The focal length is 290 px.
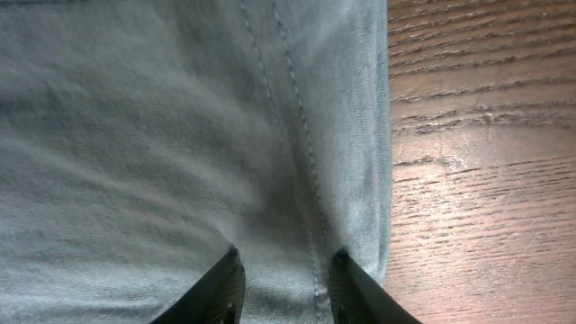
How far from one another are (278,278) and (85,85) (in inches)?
3.17

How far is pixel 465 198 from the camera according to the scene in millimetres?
85

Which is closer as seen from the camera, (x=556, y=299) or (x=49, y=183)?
(x=49, y=183)

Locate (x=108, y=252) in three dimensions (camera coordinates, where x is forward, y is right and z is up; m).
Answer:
(0.097, -0.059, -0.030)

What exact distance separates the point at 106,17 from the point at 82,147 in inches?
1.39

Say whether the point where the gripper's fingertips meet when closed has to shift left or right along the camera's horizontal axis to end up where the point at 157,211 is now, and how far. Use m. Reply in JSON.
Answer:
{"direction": "left", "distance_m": 0.039}

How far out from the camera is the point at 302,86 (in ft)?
0.229

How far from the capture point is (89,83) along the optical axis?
0.070m

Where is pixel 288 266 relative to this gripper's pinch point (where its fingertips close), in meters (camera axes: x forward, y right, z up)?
(0.003, 0.001, 0.000)

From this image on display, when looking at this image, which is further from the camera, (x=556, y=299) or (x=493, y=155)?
(x=556, y=299)

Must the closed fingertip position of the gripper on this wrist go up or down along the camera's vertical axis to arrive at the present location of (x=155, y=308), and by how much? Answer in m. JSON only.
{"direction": "down", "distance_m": 0.022}

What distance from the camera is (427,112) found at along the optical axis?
7.2 cm

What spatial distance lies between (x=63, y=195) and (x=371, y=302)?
90 millimetres

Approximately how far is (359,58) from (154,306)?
0.113m

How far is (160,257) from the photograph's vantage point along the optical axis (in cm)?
9.8

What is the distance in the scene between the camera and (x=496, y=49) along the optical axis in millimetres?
65

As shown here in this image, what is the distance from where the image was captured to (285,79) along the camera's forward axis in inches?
2.72

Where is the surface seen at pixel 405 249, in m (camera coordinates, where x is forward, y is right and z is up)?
(0.095, 0.039, -0.029)

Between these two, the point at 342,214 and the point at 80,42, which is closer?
the point at 80,42

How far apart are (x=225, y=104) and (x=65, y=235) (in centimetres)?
7.0

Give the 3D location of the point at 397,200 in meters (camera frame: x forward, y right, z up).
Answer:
(0.086, 0.033, -0.011)

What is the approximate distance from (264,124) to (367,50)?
0.099 ft

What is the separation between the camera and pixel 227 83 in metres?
0.070

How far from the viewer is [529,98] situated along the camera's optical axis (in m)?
0.071

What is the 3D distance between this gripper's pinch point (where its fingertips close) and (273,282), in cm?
1.1
